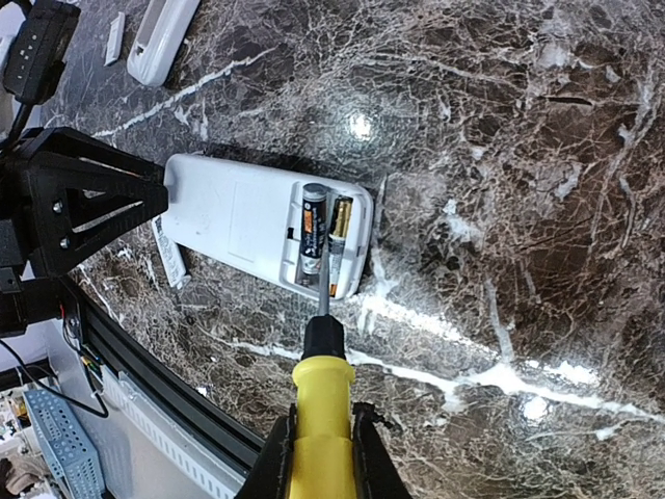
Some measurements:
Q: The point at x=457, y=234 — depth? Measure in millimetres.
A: Close to 136 mm.
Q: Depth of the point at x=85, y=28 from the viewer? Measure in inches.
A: 12 in.
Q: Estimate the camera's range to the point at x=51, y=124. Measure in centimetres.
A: It's roughly 40 cm from the lens.
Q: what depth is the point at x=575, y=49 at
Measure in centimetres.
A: The point at x=575, y=49 sits about 10 cm away.
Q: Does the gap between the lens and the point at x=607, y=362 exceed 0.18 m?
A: No.
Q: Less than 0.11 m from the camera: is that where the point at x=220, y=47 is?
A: No.
